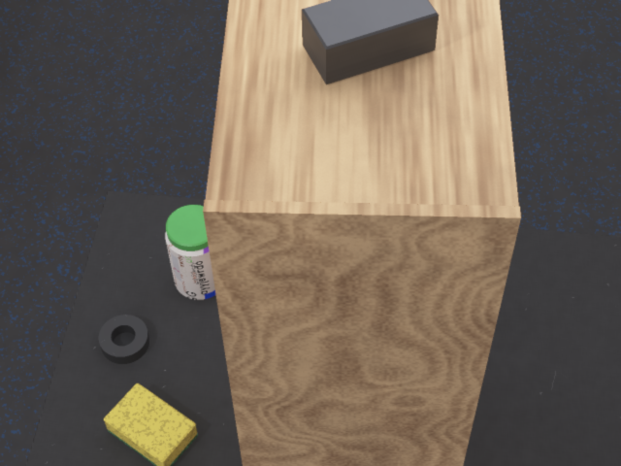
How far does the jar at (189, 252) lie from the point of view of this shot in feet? The jar at (189, 252) sits about 4.5 feet away.
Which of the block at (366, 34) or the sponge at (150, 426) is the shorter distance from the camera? The block is closer to the camera.
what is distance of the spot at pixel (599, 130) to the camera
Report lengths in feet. Around 8.6 feet.
